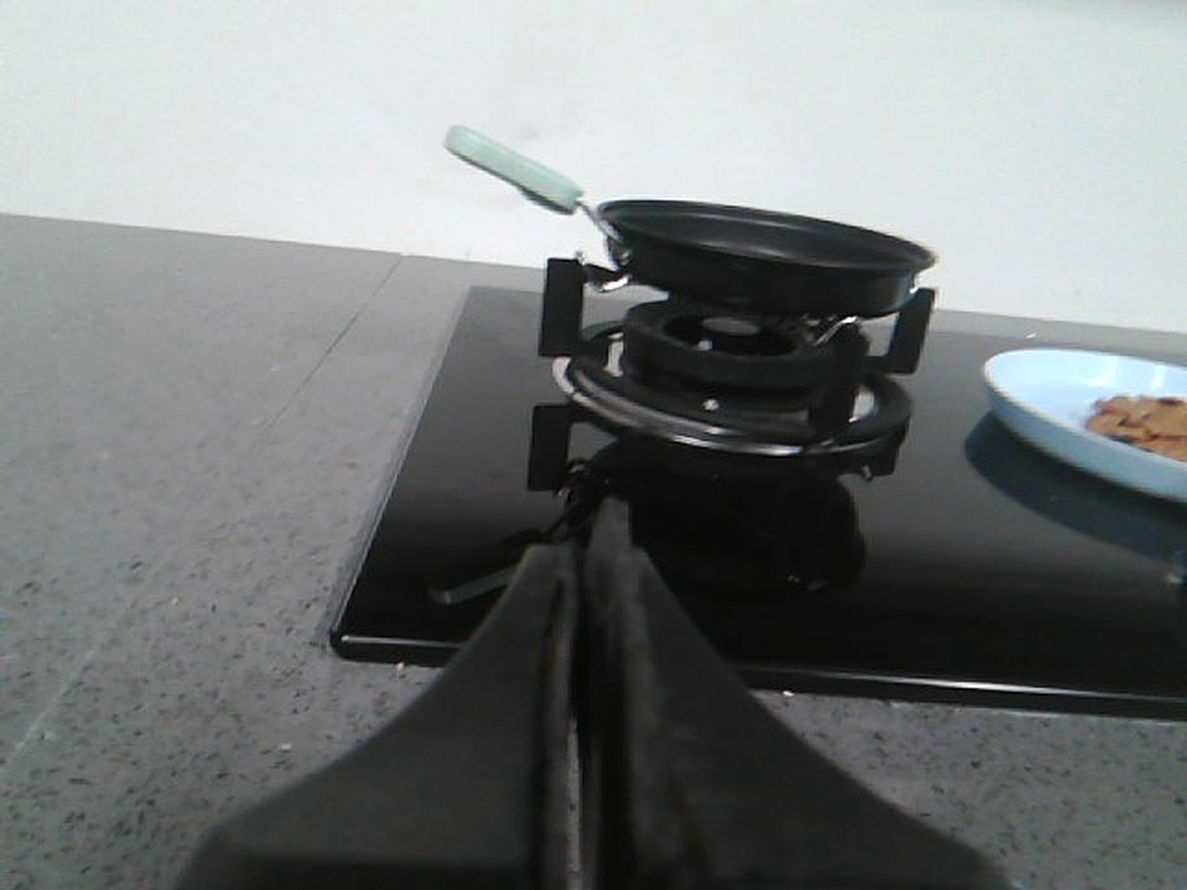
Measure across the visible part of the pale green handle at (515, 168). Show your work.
Actual size ~ 6.0 cm
Opposite edges: (447, 132), (578, 202)
Apparent size = sqrt((578 - 447)**2 + (202 - 132)**2) = 149 px
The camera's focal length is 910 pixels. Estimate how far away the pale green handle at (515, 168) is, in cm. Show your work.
Depth = focal length * actual size / apparent size = 910 * 6.0 / 149 = 36.6 cm
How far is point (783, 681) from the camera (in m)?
0.257
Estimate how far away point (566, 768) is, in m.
0.086
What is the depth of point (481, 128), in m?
0.686
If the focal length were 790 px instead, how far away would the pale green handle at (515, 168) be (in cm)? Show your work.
Depth = focal length * actual size / apparent size = 790 * 6.0 / 149 = 31.8 cm
